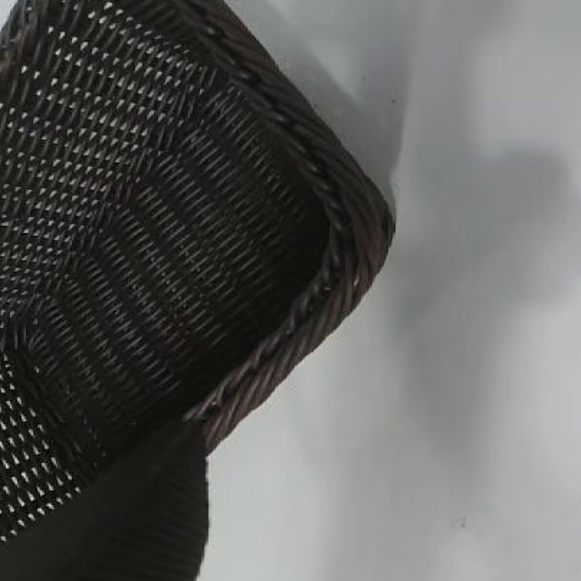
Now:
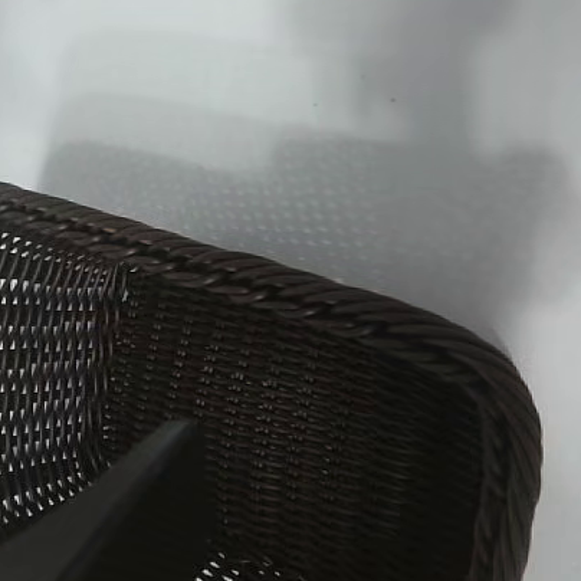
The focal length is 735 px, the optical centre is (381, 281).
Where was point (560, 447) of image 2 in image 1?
[559, 450]
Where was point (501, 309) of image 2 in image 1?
[499, 312]
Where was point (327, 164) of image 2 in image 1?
hidden
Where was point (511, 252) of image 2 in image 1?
[509, 254]
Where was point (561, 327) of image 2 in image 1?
[560, 329]
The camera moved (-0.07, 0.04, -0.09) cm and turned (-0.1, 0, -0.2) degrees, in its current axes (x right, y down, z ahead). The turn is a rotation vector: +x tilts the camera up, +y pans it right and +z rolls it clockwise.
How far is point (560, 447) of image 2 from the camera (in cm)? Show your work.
Match in image 1: (559, 450)
Lens distortion: small
With the camera's turn undone = (559, 450) rotated by (0.1, 0, 0.2) degrees = (558, 449)
Shift in x = 558 - 560 = -2 px, too small to triangulate
Depth by eye ~ 30.4 cm
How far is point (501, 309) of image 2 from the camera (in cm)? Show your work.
Match in image 1: (499, 312)
Lens distortion: small
With the camera's turn undone = (499, 312) rotated by (0.1, 0, 0.2) degrees = (499, 311)
Shift in x = 499 - 501 = -2 px, too small to triangulate
Depth by eye ~ 31.8 cm
